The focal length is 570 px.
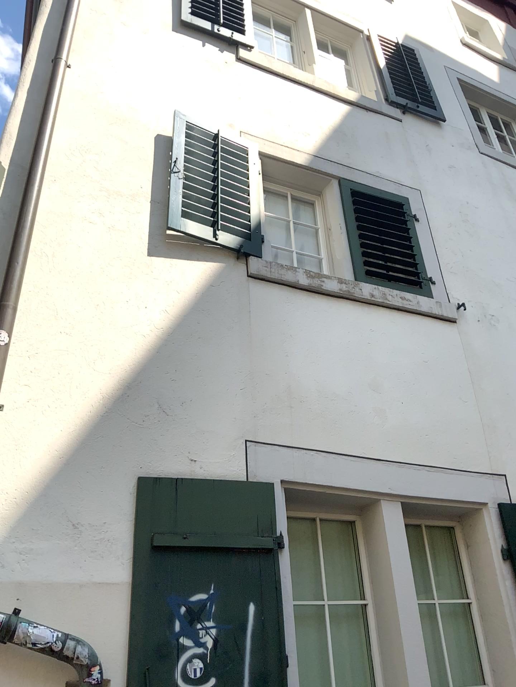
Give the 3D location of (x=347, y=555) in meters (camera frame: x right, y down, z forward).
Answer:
(0.56, 1.37, 3.67)

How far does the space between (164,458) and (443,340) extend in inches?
97.8

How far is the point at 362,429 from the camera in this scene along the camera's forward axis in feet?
12.3

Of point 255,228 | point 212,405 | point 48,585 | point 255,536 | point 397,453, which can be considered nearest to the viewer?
point 48,585

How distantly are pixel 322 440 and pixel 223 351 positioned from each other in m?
0.83

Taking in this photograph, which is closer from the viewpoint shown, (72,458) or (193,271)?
(72,458)

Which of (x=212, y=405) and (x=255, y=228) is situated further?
(x=255, y=228)

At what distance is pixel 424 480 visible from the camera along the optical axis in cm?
375

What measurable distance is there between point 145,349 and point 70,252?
0.76 m

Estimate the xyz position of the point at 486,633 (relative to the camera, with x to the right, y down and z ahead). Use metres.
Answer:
(1.45, 1.86, 3.66)

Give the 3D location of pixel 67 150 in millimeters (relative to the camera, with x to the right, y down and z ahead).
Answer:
(-1287, -1286, 3857)

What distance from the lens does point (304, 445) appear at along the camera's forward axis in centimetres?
350

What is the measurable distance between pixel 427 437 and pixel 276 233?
6.74 feet

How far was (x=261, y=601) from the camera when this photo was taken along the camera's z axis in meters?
2.90

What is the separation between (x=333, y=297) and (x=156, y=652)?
102 inches

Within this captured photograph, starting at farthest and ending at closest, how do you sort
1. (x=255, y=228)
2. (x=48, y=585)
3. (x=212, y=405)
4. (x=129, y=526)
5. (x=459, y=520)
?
1. (x=255, y=228)
2. (x=459, y=520)
3. (x=212, y=405)
4. (x=129, y=526)
5. (x=48, y=585)

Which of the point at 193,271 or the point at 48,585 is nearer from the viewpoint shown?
the point at 48,585

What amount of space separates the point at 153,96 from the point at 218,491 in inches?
124

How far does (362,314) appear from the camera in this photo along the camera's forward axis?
4.28 metres

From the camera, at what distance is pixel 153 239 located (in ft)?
12.5

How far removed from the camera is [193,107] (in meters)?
4.72

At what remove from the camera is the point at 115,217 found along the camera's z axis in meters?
3.76

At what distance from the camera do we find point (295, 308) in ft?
13.2
